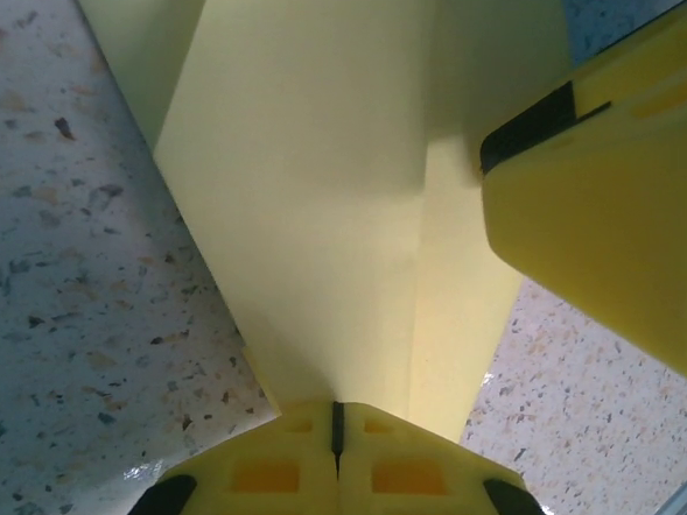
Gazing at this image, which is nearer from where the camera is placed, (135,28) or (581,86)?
(135,28)

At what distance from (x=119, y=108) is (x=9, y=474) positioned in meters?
0.068

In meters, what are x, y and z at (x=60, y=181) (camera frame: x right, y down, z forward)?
(-0.047, -0.013, 0.073)

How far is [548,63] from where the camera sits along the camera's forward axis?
116 mm

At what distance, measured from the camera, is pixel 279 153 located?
8.4cm

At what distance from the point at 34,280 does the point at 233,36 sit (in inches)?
2.09

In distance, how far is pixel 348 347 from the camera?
0.098m

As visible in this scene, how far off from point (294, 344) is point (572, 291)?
0.053 m

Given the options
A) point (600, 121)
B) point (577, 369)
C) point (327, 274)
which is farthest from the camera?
point (577, 369)

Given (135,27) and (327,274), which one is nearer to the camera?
(135,27)

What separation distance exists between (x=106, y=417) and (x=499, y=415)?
11.2 cm

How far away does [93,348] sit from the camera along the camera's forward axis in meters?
0.081

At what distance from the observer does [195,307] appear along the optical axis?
0.089m

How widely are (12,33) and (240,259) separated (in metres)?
0.049

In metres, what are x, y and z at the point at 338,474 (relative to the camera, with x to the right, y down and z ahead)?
(-0.001, 0.030, 0.062)

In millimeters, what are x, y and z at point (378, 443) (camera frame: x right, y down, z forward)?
(6, 29, 72)

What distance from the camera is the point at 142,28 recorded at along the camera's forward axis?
0.072 metres

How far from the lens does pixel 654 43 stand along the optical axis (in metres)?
0.085

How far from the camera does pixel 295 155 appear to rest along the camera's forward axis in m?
0.085

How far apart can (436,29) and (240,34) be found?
4.3cm

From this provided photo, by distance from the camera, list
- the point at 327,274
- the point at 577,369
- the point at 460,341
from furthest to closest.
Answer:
1. the point at 577,369
2. the point at 460,341
3. the point at 327,274

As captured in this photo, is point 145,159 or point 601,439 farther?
point 601,439

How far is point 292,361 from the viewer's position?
94 millimetres
